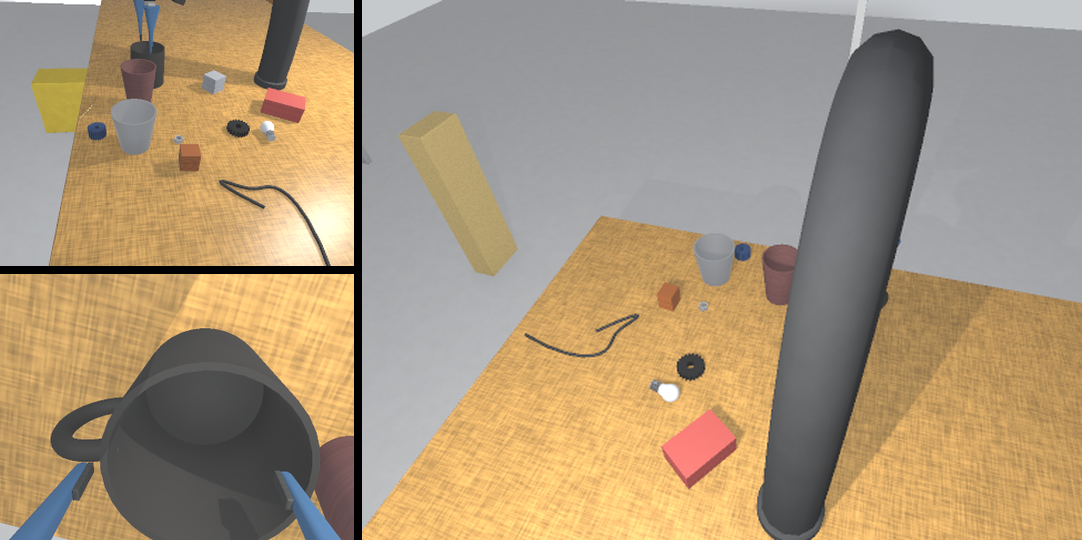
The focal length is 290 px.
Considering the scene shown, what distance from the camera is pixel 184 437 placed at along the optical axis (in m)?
0.212

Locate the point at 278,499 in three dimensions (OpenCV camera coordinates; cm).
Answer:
(4.5, 4.1, 13.4)

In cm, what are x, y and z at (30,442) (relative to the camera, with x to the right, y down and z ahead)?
(-11.0, 2.6, 22.7)

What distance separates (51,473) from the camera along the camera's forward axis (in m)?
0.236

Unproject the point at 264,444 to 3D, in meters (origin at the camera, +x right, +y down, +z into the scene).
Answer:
(0.051, 0.021, 0.171)

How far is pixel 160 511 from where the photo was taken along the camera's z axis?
143 mm

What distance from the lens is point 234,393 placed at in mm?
196

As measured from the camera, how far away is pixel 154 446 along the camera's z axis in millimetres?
183

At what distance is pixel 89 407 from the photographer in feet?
0.572

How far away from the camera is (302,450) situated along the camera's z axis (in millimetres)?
122

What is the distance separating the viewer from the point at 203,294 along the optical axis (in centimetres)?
17.8

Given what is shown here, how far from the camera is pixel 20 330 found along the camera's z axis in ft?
0.639
